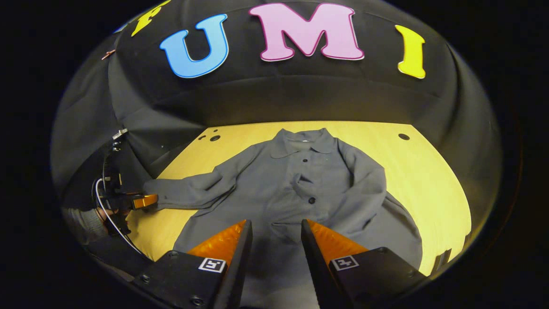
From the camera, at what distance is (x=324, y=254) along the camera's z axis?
7.6 centimetres

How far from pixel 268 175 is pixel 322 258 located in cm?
36.9

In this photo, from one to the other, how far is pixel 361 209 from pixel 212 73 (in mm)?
695

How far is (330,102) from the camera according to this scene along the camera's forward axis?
0.577 meters

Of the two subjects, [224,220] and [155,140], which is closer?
[224,220]

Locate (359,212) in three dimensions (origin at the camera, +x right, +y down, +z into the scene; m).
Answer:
(0.150, 0.114, 0.219)

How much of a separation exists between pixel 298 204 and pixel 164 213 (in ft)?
1.296

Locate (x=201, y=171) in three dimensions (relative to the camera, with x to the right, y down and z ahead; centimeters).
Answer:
(-27.1, 6.9, 51.2)

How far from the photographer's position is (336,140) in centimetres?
51.3

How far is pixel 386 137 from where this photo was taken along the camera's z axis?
50.4cm

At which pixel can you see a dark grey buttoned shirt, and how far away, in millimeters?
[299,192], 288 millimeters

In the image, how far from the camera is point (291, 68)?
473mm

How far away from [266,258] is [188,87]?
77.1 cm

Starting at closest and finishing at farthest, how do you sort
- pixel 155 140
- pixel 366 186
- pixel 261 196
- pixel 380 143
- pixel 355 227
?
pixel 355 227
pixel 366 186
pixel 261 196
pixel 380 143
pixel 155 140

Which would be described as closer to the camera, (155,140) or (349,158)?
(349,158)

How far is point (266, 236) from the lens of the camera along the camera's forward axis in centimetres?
26.1

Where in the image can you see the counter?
(432, 182)

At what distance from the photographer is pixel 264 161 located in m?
0.498

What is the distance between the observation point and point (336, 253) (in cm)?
7.5
